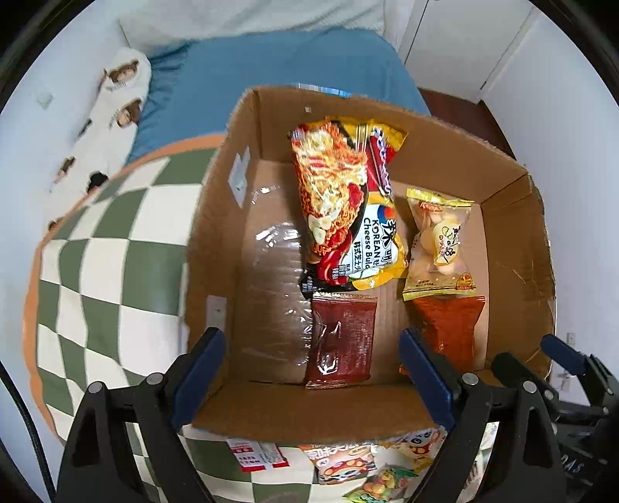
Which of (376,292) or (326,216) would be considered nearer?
(326,216)

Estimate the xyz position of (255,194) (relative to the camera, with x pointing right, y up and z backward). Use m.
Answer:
(-0.056, 0.070, -0.237)

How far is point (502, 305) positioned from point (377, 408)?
217 millimetres

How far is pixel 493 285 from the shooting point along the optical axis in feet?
0.809

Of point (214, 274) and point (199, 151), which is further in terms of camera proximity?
point (199, 151)

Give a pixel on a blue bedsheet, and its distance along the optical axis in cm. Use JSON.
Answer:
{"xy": [284, 61], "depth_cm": 73.0}

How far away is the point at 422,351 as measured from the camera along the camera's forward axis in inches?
3.24

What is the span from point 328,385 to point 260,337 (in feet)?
0.254

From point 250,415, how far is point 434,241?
0.220m

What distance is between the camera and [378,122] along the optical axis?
0.181 m

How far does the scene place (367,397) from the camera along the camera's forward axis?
172 mm

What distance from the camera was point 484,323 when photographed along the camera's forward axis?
0.241 metres

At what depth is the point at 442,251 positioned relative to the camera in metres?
0.210

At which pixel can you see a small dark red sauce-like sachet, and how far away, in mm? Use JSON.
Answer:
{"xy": [342, 340], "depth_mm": 206}

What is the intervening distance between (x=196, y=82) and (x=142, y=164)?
2.500ft

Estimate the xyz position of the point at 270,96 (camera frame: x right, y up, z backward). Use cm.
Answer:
(-3.2, 13.7, -16.2)

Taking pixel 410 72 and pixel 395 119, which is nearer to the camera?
pixel 395 119

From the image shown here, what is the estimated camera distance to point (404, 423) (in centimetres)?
12.2

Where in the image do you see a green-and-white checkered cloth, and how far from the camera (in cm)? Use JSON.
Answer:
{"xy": [116, 247], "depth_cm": 20.7}

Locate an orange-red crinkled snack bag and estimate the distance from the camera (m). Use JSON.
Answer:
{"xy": [452, 329], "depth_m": 0.187}

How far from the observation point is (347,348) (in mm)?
204
